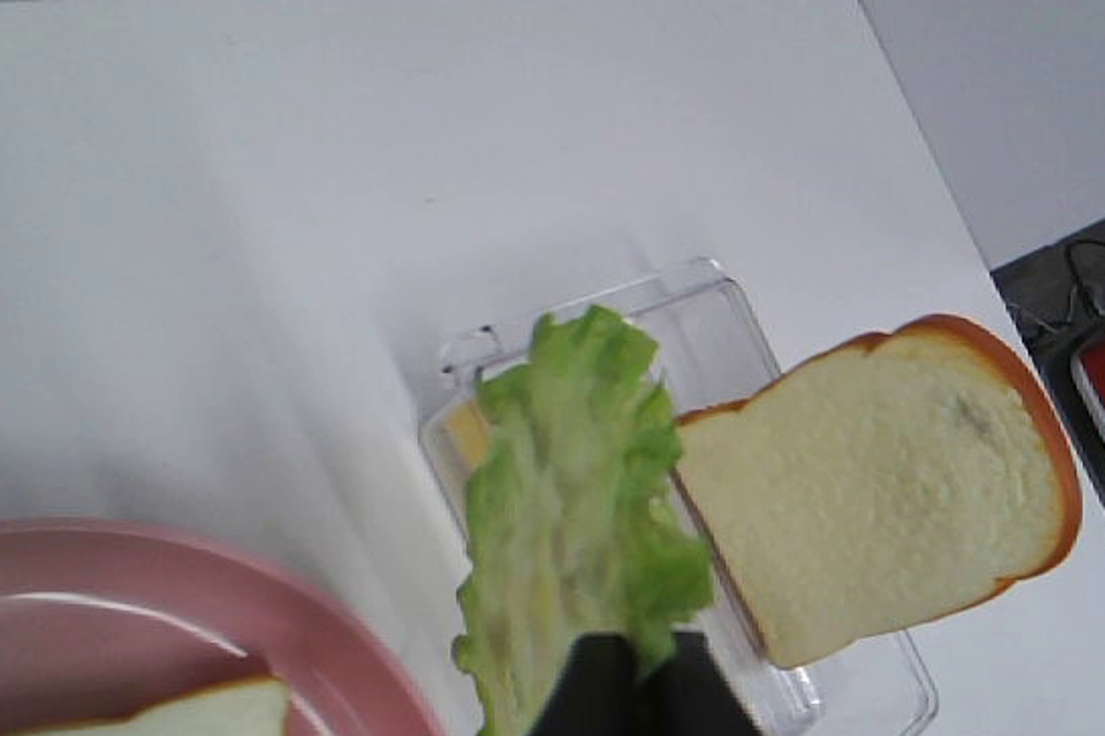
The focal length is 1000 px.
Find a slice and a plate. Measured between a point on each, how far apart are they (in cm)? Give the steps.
Slice: at (897, 481), depth ≈ 34.7 cm
Plate: at (112, 619), depth ≈ 25.7 cm
Gap across the image ≈ 22.7 cm
Depth gap = 34.7 − 25.7 = 9.0 cm
Distance = √(gap across the image² + depth gap²) = √(22.7² + 9.0²) = 24.4 cm
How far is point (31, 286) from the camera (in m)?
0.281
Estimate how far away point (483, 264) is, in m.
0.381
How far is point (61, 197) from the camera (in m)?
0.293
